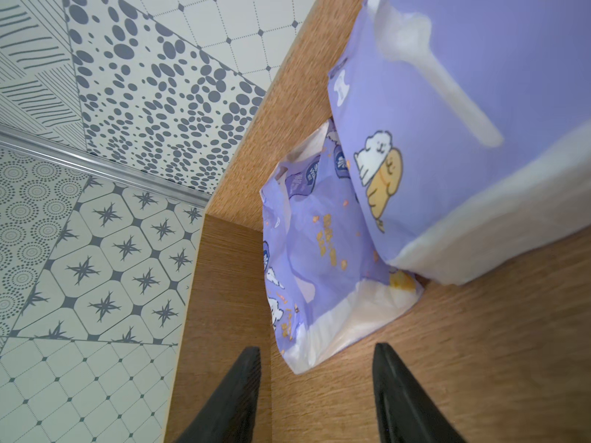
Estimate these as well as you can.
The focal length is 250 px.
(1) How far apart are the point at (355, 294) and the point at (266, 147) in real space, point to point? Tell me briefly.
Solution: The Euclidean distance from the point at (355, 294) to the point at (266, 147) measures 15.0 centimeters.
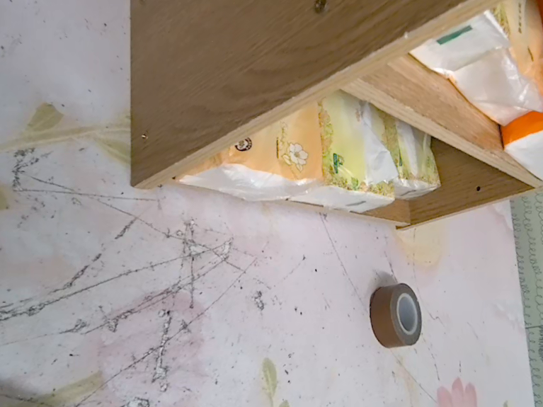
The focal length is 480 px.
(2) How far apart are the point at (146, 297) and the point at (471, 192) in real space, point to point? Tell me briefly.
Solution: The Euclidean distance from the point at (146, 297) to the point at (471, 192) measures 32.8 centimeters.
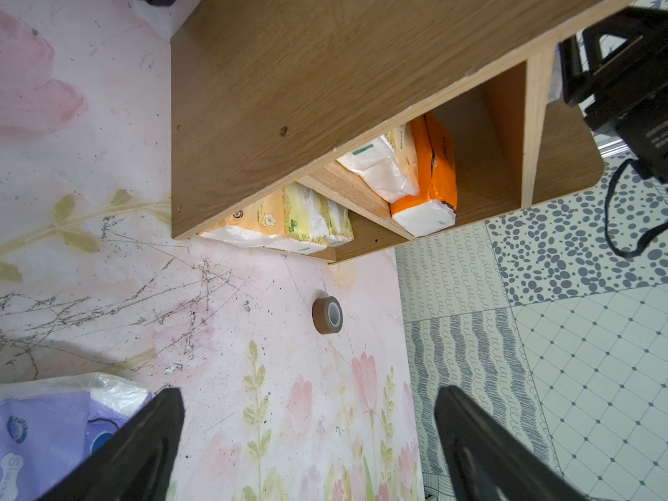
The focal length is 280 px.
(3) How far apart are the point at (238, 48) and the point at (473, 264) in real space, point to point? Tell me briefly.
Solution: The Euclidean distance from the point at (238, 48) to the point at (473, 264) measures 81.4 centimeters.
